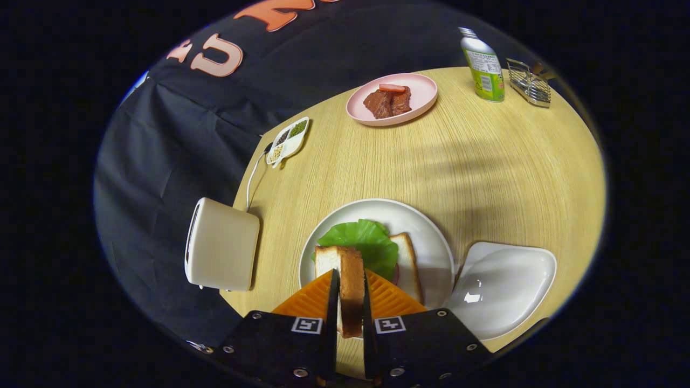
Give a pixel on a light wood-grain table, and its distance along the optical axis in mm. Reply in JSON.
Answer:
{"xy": [485, 161], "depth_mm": 178}

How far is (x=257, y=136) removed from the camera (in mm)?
882

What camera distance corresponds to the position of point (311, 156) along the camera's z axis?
1.255 ft

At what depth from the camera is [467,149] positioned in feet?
0.653

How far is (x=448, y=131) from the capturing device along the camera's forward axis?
0.224 meters

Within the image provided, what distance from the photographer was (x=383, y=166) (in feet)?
0.875

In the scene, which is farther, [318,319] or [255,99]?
[255,99]

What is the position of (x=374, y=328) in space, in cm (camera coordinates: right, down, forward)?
(1.1, 6.8, 6.1)

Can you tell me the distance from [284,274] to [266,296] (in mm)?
91

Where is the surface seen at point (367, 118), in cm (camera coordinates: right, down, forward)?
(3.6, -19.4, 32.3)

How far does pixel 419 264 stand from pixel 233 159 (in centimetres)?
105.8

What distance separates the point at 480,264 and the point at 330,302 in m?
0.159

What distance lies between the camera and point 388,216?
0.215 metres

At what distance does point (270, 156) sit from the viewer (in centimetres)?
47.8

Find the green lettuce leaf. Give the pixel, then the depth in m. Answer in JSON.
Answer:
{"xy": [362, 242], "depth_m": 0.199}

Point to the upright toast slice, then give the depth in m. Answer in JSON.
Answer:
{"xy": [347, 274], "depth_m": 0.109}

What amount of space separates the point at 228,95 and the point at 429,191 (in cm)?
101.5

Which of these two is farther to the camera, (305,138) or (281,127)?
(281,127)

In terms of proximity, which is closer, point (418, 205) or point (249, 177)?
point (418, 205)

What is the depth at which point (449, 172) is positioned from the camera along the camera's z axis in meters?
0.205

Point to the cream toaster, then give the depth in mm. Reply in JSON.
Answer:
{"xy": [222, 245], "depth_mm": 278}
